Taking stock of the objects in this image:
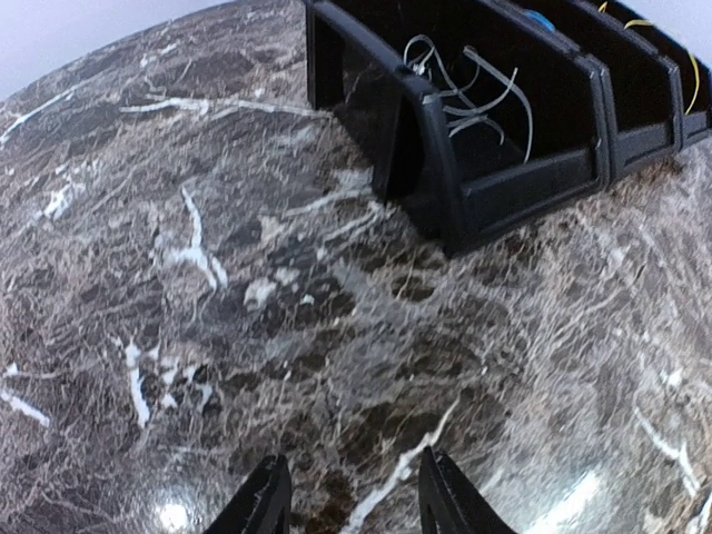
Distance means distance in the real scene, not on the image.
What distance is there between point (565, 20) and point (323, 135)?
240mm

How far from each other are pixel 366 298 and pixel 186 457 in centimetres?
10.4

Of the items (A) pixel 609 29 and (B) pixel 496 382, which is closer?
(B) pixel 496 382

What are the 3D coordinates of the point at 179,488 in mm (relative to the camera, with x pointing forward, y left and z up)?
(124, 66, -87)

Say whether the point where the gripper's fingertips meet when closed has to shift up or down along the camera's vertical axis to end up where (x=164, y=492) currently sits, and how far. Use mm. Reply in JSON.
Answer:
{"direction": "down", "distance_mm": 35}

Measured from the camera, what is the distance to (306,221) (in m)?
0.191

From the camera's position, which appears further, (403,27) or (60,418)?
(403,27)

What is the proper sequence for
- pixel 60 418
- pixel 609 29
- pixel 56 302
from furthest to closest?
pixel 609 29 → pixel 56 302 → pixel 60 418

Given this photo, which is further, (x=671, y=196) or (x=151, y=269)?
(x=671, y=196)

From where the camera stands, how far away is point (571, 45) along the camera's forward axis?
0.163 m

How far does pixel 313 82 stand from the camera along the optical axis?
0.218 metres

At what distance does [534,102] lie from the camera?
0.637ft

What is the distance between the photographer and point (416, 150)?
0.520 feet

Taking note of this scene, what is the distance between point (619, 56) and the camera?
0.215 m

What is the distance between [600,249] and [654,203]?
0.089m

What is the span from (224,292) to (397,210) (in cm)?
9.6

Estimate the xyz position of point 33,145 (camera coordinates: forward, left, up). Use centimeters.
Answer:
(22.8, 25.7, 10.1)

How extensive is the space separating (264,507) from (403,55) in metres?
0.267

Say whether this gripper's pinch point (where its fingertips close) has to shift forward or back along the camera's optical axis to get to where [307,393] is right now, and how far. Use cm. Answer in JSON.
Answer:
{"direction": "forward", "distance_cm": 5.5}

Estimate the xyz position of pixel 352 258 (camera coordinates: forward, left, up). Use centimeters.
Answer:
(18.1, -0.3, 0.5)

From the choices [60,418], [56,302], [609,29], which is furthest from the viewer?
[609,29]

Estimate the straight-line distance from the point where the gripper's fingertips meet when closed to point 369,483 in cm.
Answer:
4.7

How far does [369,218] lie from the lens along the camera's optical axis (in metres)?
0.193

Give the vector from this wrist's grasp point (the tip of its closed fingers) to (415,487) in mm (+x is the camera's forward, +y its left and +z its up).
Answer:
(36, -24, -30)

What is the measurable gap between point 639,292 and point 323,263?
7.12 inches

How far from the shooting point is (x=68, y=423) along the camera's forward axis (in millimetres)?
132

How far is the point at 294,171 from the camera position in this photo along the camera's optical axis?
209 millimetres
